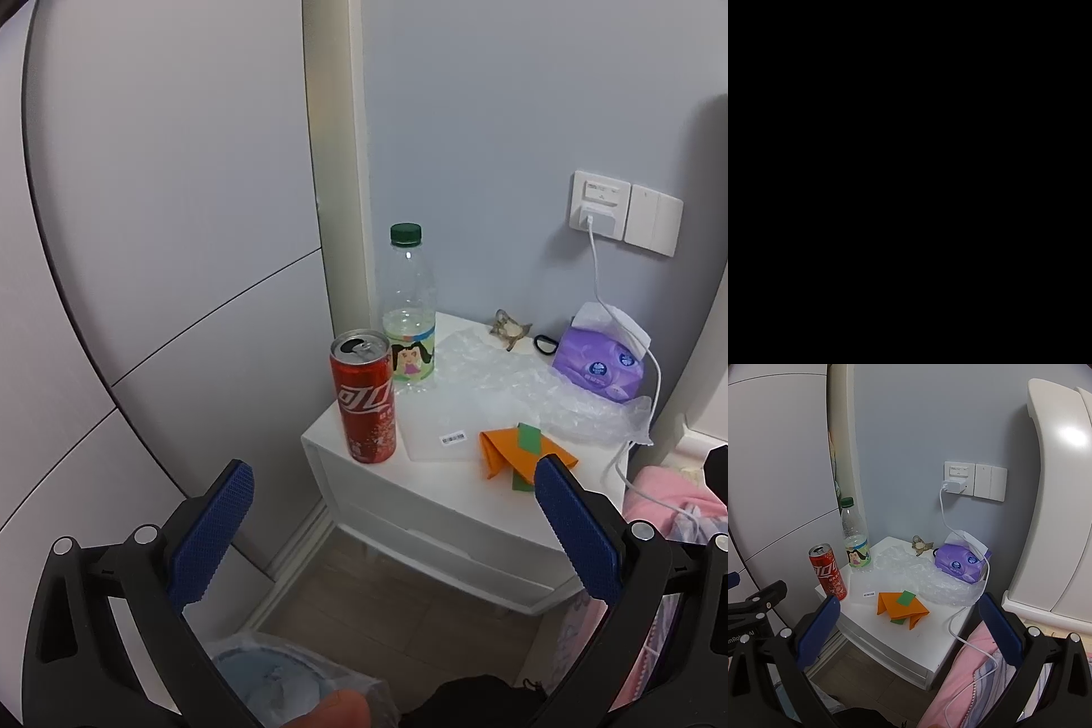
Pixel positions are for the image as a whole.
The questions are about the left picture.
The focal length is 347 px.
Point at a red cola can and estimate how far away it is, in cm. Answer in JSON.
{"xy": [364, 398], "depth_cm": 30.9}
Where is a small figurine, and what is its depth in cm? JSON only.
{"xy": [509, 331], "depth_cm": 52.0}
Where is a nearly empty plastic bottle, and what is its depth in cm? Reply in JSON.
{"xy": [409, 314], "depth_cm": 37.8}
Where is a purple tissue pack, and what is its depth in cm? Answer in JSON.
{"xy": [601, 367], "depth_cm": 41.3}
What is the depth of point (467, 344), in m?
0.52
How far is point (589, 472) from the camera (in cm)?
34.1
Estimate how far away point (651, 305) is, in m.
0.42
